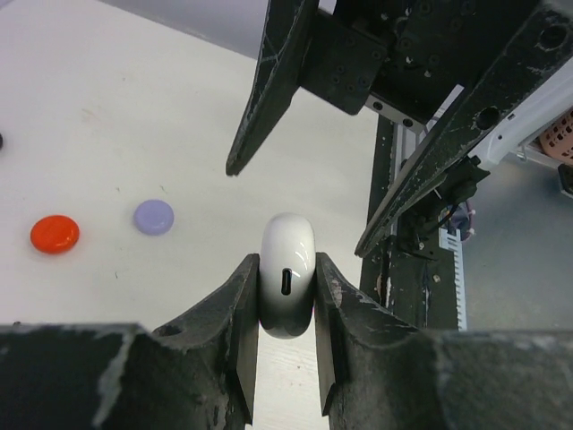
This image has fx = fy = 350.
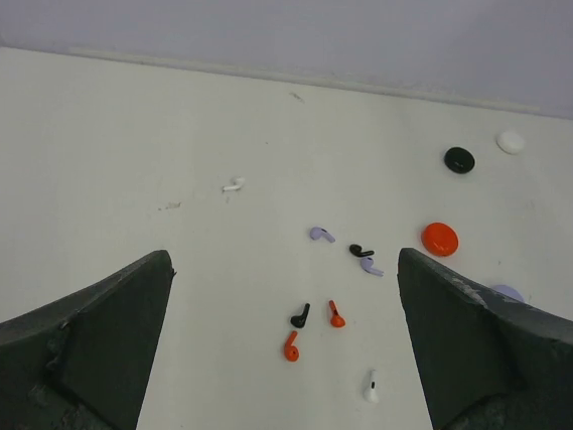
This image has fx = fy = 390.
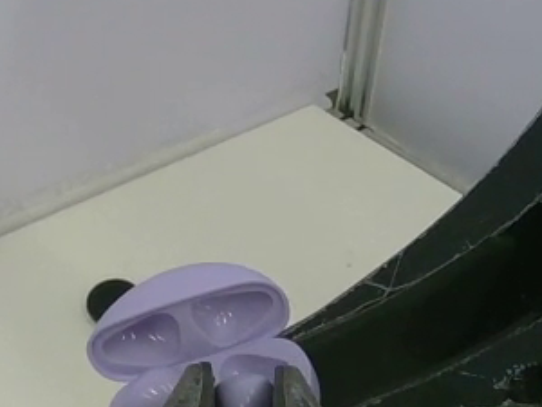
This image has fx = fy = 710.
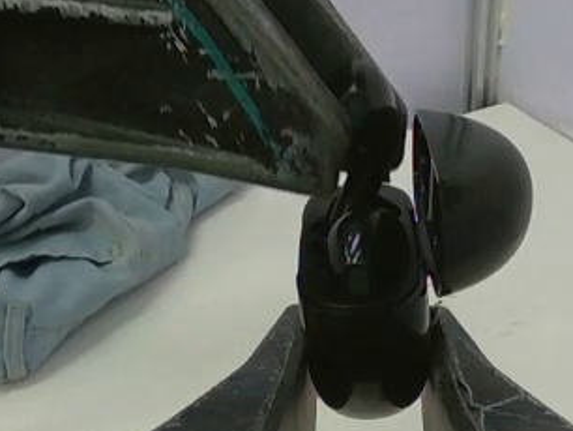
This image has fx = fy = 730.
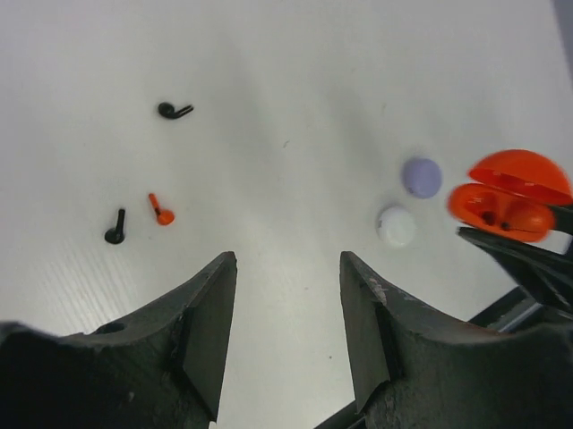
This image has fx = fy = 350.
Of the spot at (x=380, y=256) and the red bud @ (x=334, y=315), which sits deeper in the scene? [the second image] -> The spot at (x=380, y=256).
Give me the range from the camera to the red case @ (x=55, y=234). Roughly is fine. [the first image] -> Roughly 41 cm.
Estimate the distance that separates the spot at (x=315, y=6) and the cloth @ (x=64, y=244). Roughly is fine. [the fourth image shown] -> Roughly 54 cm.
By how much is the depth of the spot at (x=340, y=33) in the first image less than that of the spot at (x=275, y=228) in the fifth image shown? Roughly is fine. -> 20 cm.
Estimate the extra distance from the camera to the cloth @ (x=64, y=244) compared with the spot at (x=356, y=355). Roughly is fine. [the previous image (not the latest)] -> Roughly 51 cm.
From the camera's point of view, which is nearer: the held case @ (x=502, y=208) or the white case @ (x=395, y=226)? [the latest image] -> The held case.
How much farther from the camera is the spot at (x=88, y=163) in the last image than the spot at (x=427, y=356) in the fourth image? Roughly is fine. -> 18 cm.
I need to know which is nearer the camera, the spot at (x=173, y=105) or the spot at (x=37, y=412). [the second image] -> The spot at (x=37, y=412).
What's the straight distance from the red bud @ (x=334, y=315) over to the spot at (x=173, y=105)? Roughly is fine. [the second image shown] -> Roughly 38 cm.
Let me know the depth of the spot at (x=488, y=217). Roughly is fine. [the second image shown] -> Roughly 59 cm.
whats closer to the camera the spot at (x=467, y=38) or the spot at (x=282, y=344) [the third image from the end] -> The spot at (x=282, y=344).
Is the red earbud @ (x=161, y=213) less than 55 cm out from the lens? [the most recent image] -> Yes.
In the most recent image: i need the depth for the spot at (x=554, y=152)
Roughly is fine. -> Roughly 54 cm.
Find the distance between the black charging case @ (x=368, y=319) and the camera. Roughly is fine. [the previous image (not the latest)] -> Roughly 11 cm.
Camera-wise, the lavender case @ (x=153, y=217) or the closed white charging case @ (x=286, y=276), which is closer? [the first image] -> The closed white charging case.
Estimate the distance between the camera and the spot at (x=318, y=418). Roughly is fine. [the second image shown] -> Roughly 39 cm.
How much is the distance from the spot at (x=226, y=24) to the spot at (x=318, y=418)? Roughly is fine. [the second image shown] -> Roughly 54 cm.
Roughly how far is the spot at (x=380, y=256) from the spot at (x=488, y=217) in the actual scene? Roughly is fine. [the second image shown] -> Roughly 21 cm.
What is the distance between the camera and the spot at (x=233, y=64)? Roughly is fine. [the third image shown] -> Roughly 81 cm.
